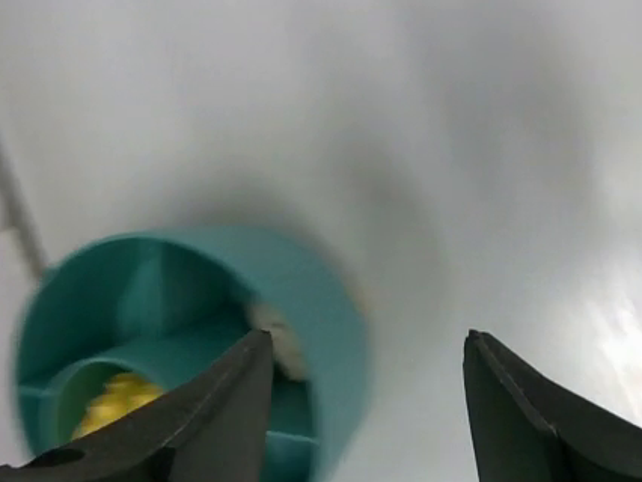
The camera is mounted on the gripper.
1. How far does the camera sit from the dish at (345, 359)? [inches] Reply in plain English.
Its depth is about 10.6 in.
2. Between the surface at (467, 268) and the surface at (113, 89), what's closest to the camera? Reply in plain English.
That's the surface at (467, 268).
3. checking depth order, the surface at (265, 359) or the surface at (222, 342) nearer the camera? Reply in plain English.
The surface at (265, 359) is closest.
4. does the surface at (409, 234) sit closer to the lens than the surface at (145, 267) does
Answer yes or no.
no
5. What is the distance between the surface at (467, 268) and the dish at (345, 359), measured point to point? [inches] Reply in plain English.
roughly 3.0 in
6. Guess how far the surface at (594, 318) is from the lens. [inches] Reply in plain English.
That's 10.6 in.
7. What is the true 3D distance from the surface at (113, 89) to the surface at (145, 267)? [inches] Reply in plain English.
They're about 5.4 in apart.
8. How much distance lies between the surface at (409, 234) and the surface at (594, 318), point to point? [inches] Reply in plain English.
Estimated: 3.9 in.
